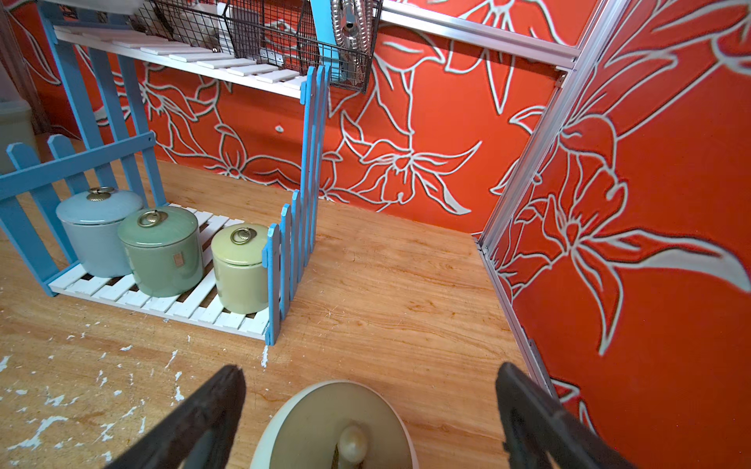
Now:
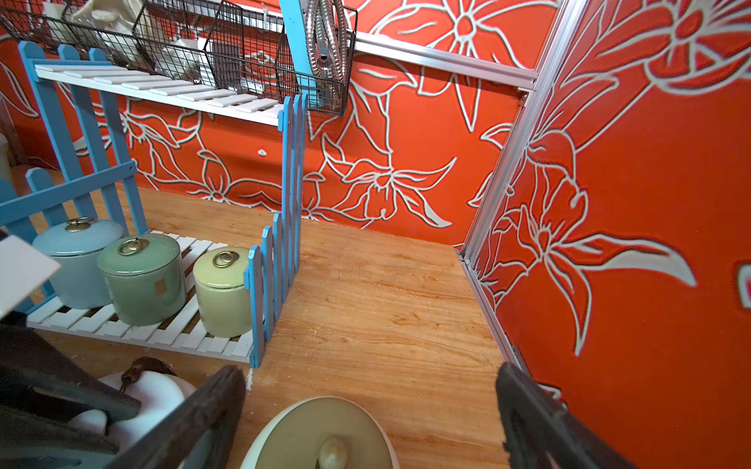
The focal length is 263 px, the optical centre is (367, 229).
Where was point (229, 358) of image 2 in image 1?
[244, 334]
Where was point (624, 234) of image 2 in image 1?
[668, 231]
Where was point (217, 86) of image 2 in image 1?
[236, 55]
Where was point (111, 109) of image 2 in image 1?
[130, 78]
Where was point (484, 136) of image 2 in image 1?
[513, 119]
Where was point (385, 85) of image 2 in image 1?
[410, 60]
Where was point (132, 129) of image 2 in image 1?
[151, 100]
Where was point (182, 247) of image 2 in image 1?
[200, 222]
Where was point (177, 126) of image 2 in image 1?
[195, 98]
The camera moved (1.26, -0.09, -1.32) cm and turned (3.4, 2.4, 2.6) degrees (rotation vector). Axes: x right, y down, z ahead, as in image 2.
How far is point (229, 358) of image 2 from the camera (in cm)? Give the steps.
Same point in image 1: (244, 334)
Lens distortion: small, but non-square pixels can throw off triangulation
Estimated depth ≈ 33.7 cm
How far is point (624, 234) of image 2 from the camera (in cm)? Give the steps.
Same point in image 1: (668, 231)
Lens distortion: small
Corrected for the turn = (668, 231) rotated by (-3.4, -2.4, -2.6) degrees = (644, 233)
Disparity in x = 644 - 624 = 20 px
Pixels from centre = 644 - 367 = 277 px
Depth = (focal length × move right - pixels from centre × move ahead) / disparity = (263 × 1.26 - 277 × (-1.32)) / 20 = (331.38 - (-365.64)) / 20 = 697.02 / 20 = 34.9 cm
